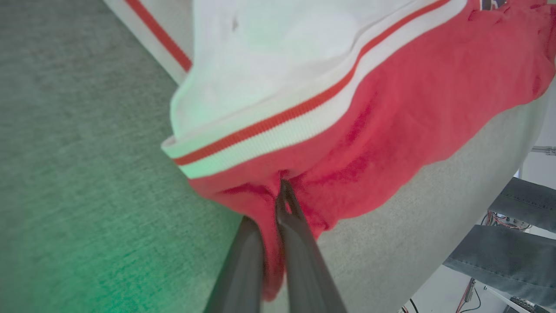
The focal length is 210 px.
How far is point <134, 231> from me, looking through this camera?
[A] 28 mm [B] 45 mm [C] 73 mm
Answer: [C]
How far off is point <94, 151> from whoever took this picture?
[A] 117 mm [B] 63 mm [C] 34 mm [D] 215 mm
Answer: [B]
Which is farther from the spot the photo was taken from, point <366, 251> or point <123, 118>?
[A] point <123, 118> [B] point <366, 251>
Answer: [B]
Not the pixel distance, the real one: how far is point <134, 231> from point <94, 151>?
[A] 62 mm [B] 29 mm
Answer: [B]
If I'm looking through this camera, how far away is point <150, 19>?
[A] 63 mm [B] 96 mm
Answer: [A]
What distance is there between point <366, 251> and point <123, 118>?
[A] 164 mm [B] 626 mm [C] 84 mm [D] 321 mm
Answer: [A]
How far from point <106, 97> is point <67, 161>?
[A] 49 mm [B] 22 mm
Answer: [B]
